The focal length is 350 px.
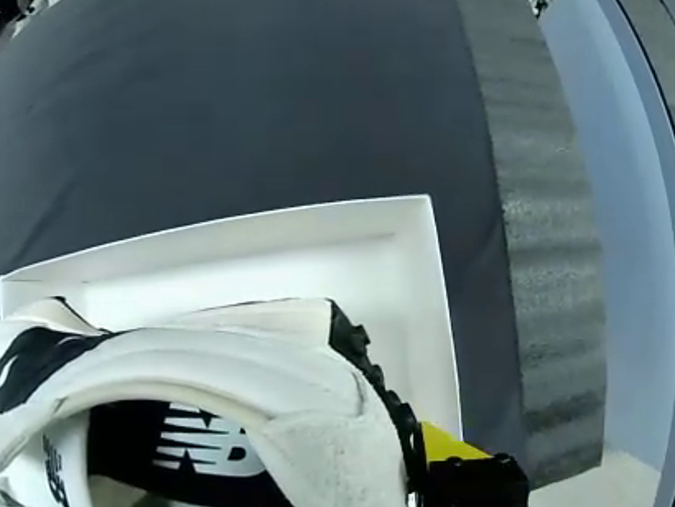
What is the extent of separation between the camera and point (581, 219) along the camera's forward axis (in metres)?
0.33

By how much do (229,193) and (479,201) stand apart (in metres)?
0.26

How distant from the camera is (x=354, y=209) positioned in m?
0.20

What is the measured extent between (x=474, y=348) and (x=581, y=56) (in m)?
0.70

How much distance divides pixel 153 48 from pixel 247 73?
0.576 feet

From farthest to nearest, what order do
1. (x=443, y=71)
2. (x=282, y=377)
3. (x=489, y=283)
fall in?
(x=443, y=71)
(x=489, y=283)
(x=282, y=377)

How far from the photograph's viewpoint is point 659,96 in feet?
1.16

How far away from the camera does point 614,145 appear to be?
49.4 centimetres

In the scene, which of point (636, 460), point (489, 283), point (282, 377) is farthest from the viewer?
point (636, 460)

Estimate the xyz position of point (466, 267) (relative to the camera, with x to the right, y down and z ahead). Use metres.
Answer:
(0.126, 0.013, 0.325)

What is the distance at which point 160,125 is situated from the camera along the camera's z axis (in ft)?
1.18

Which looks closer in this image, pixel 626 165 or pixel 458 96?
pixel 458 96

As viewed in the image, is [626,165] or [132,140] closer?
[132,140]

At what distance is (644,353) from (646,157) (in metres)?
0.37

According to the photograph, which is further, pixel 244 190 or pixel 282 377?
pixel 244 190

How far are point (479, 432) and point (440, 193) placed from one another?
0.828ft

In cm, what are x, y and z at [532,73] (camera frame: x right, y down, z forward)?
(23.3, -24.0, 35.0)

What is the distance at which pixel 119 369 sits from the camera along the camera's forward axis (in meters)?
0.07

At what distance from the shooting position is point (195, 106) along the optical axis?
35.9 cm

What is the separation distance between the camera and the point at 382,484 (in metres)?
0.07

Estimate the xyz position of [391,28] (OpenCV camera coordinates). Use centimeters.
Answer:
(5.2, -27.7, 35.9)

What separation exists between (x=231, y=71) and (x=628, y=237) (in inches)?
27.67

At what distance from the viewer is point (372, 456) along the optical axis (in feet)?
0.23
